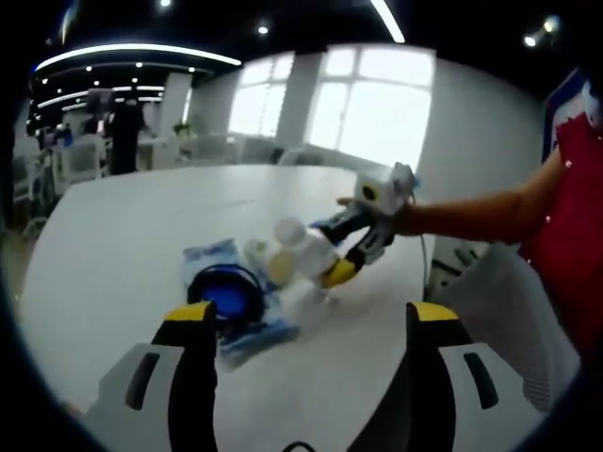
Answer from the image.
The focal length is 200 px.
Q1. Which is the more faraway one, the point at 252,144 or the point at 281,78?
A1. the point at 281,78

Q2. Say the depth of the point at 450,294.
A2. 0.27 m

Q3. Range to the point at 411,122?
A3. 2.04 m

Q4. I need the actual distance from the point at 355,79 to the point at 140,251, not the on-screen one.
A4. 3.07 m

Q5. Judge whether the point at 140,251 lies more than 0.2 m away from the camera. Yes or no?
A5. yes

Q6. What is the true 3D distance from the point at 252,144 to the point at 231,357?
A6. 2.79 m

